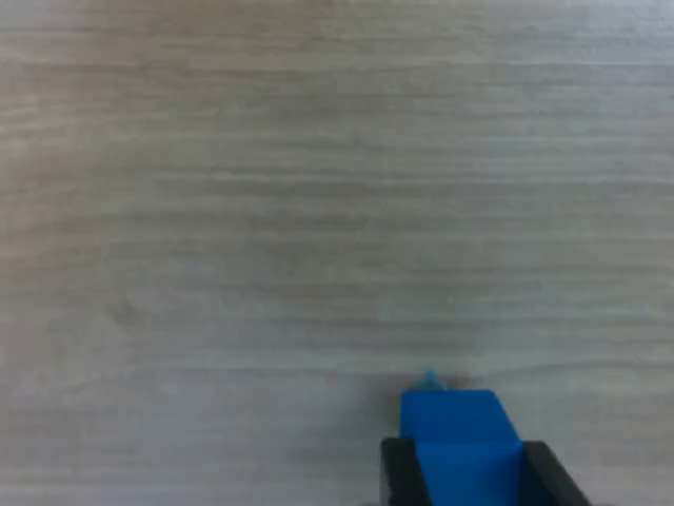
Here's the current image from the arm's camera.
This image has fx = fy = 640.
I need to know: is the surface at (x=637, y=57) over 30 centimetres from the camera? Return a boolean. false
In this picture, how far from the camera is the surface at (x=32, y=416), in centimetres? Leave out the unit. 18.4
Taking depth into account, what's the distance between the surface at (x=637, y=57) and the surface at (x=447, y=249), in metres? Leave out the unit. 0.067
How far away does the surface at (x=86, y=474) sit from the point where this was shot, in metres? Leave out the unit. 0.191
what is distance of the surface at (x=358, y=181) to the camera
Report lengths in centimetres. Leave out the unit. 16.8
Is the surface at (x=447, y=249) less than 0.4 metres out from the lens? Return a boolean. true
